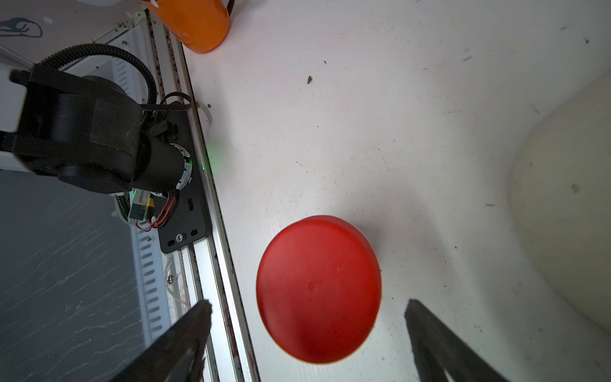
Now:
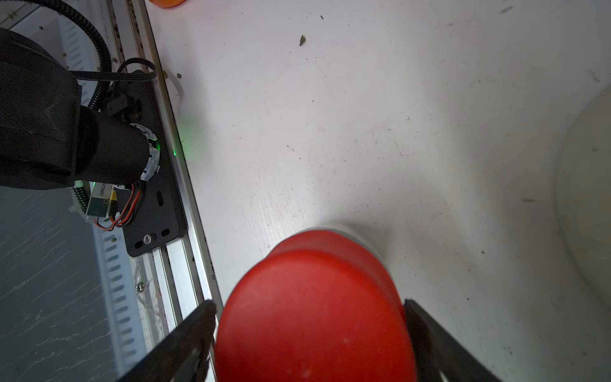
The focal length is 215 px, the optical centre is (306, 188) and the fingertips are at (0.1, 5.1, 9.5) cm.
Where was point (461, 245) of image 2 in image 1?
[438, 242]
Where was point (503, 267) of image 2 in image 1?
[472, 259]
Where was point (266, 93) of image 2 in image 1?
[280, 120]
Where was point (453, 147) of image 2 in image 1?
[429, 163]
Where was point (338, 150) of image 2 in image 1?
[338, 165]
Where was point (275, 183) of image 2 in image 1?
[286, 192]
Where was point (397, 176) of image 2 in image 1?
[386, 186]
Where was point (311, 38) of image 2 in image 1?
[316, 78]
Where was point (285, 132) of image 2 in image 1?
[295, 151]
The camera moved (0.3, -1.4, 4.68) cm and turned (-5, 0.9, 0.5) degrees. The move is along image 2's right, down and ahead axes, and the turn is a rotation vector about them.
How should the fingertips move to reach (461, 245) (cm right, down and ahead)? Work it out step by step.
In image 1: (438, 242)
Lens distortion: small
With the camera's turn undone = (438, 242) rotated by (5, -0.9, -0.5) degrees = (432, 221)
Parallax in x = 432 - 461 = -29 px
Pixels from centre = 432 - 306 = 126 px
Depth = (focal length * move right - pixels from centre * move ahead) / parallax = (215 * 0.3 - 126 * 4.68) / (-29) = (64.5 - 589.68) / (-29) = -525.18 / (-29) = 18.1 cm
Right of the camera: about 13.1 cm
Down from the camera: about 4.5 cm
Offset = (right, down, depth) - fingertips = (13.1, 4.5, 18.1) - (0.1, 5.1, 9.5) = (13.0, -0.6, 8.6) cm
Would closing now pinch that exact spot? no
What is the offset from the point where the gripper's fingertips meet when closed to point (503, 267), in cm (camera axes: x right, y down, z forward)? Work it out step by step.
In image 1: (472, 259)
Lens distortion: small
With the camera's turn undone = (472, 259) rotated by (5, -0.9, -0.5) degrees = (463, 237)
Parallax in x = 463 - 503 = -40 px
Pixels from centre = 463 - 306 = 157 px
Depth = (focal length * move right - pixels from centre * move ahead) / parallax = (215 * 0.3 - 157 * 4.68) / (-40) = (64.5 - 734.76) / (-40) = -670.26 / (-40) = 16.8 cm
Right of the camera: about 15.5 cm
Down from the camera: about 5.8 cm
Offset = (right, down, depth) - fingertips = (15.5, 5.8, 16.8) - (0.1, 5.1, 9.5) = (15.4, 0.7, 7.3) cm
Would closing now pinch that exact spot? no
